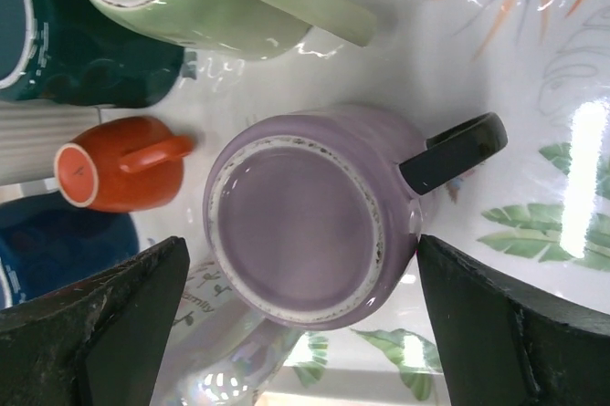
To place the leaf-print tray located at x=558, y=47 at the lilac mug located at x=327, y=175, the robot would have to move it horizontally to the left in the image.
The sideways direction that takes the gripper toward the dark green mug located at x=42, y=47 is left.
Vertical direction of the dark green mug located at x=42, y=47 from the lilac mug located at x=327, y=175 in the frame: up
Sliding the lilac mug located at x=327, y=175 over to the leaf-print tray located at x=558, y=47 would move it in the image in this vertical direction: up.
